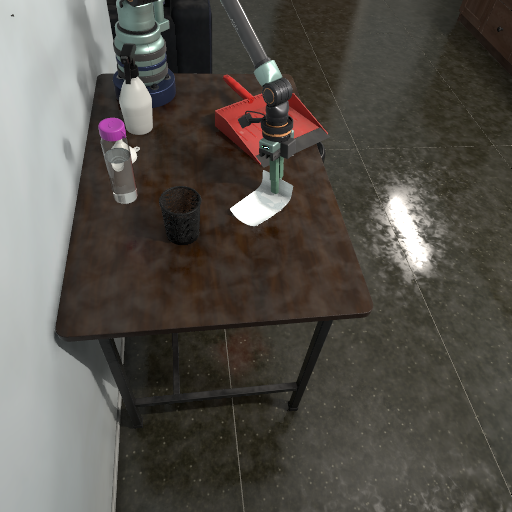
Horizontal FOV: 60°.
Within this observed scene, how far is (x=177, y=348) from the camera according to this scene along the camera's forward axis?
4.409 ft

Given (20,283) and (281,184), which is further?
(281,184)

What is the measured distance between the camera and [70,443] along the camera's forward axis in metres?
0.865

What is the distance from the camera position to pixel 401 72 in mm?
2912

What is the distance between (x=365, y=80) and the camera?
2.810 m

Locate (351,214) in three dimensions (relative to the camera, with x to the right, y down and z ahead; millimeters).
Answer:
(439, -191, 2028)

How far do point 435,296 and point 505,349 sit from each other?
0.306 m

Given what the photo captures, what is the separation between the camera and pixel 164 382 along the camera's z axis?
57.41 inches

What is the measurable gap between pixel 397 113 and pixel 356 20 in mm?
1242

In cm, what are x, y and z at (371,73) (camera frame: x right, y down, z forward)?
(75.3, -118.9, 287.3)

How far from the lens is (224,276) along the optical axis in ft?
2.963

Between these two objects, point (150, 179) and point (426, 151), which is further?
point (426, 151)

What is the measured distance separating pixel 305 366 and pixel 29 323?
719 mm

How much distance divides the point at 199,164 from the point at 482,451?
1.240 meters

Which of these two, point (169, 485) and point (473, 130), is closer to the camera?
point (169, 485)

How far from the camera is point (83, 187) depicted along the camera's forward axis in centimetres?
103.5

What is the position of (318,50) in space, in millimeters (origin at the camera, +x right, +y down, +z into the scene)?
(428, -1407, 3019)

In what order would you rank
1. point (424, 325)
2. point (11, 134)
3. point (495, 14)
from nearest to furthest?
point (11, 134)
point (424, 325)
point (495, 14)

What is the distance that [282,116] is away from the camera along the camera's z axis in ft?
2.975

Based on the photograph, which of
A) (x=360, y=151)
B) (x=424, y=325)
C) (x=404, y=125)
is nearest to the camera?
(x=424, y=325)

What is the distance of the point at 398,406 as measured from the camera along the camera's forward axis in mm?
1467

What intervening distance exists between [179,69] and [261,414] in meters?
1.603

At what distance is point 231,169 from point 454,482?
113.9 cm
